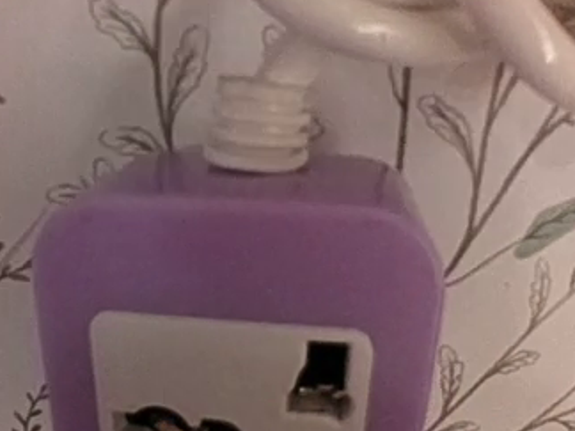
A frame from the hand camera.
Weighing point (153, 291) against point (334, 114) for camera distance, the nearer is point (153, 291).
Point (323, 13) lies at a distance from point (236, 64) of about 37 mm.
The estimated depth of point (323, 13) from the camera is 75 mm.
Of point (236, 64) and point (419, 0), the one sitting further away is point (236, 64).
The distance from the camera to point (149, 112) is 112 mm.
The camera is separated from point (268, 133) by 77 mm.
The real-world distance between point (149, 112) and point (419, 0) is approximately 56 mm.
